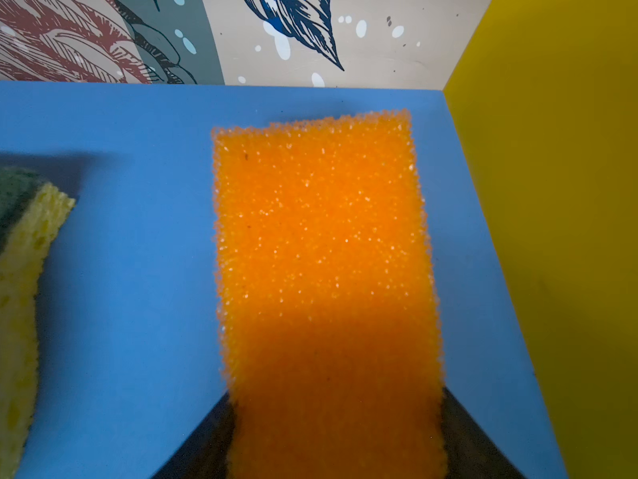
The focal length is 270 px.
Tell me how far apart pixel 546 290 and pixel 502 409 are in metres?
0.049

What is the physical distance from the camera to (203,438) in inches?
2.75

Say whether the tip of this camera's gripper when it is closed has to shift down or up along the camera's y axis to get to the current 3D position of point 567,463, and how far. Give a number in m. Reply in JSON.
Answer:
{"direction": "down", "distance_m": 0.033}

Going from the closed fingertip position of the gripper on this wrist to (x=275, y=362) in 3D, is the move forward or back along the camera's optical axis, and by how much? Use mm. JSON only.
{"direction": "back", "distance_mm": 17}

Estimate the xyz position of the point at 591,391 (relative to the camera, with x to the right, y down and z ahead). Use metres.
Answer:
(0.096, 0.050, 0.089)

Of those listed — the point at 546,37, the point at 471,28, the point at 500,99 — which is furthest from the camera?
the point at 471,28

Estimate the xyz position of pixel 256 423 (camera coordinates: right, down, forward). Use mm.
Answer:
(-17, 47, 76)

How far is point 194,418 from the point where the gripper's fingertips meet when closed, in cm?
5.2

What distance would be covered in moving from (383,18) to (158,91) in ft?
0.759

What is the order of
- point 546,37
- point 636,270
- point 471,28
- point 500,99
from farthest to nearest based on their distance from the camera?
point 471,28 → point 500,99 → point 546,37 → point 636,270

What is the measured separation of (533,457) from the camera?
0.100 metres

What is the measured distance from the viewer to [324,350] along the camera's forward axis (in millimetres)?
77

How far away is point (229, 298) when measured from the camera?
3.19 inches

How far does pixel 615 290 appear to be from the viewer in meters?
0.079

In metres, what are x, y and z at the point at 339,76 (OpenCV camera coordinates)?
(0.025, -0.183, 0.320)

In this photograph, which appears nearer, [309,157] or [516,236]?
[309,157]

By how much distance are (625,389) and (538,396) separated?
3.4cm

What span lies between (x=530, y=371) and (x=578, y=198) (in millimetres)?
70

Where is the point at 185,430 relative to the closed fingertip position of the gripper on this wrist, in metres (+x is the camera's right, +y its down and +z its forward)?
(-0.053, 0.014, 0.004)

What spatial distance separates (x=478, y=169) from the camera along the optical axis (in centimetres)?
13.9

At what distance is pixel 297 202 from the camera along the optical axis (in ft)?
0.271

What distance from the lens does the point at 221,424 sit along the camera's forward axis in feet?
0.242

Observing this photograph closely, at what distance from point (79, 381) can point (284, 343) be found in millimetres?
81

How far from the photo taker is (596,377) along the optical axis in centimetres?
8.7

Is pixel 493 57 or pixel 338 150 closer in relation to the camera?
pixel 338 150

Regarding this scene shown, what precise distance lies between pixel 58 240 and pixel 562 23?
0.210 metres

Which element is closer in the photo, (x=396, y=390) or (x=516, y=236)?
(x=396, y=390)
